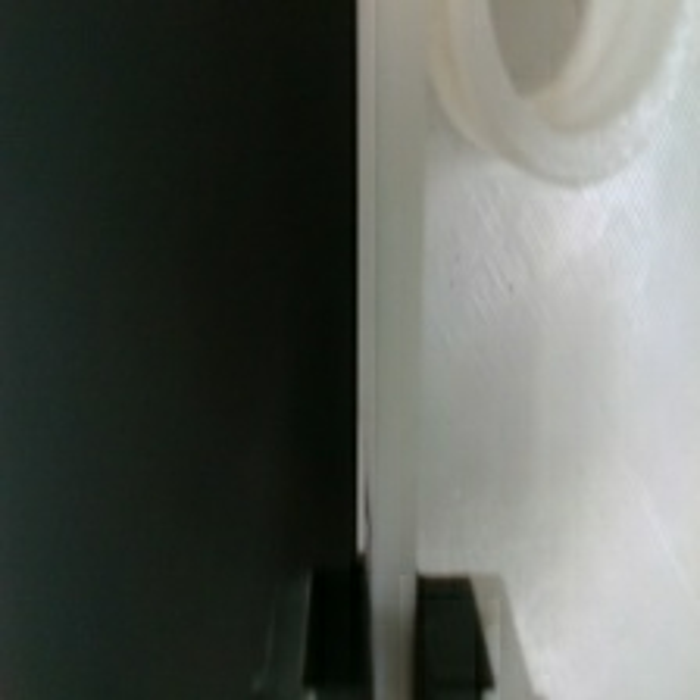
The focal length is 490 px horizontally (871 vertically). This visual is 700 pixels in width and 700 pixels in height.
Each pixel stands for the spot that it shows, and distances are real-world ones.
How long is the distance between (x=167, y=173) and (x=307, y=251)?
27 millimetres

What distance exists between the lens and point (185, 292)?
0.096 m

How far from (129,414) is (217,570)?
1.02 inches

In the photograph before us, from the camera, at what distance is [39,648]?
0.106 metres

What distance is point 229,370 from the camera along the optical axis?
0.325 ft

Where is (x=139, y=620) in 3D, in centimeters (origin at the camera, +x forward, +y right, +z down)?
(10.7, -4.7, 3.4)

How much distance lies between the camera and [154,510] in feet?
0.339

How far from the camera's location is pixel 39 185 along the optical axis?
0.090 m

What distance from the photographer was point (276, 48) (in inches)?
3.53

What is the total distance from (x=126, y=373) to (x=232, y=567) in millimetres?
31

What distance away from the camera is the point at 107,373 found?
98 millimetres

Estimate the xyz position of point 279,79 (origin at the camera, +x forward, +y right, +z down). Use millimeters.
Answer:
(91, -14, -27)

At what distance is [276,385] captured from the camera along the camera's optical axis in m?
0.100

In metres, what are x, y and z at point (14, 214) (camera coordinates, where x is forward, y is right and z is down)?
(0.089, -0.062, -0.013)

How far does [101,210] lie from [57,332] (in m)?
0.016

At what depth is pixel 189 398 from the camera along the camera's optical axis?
0.100 metres

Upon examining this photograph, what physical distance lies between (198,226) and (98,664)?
0.196 ft
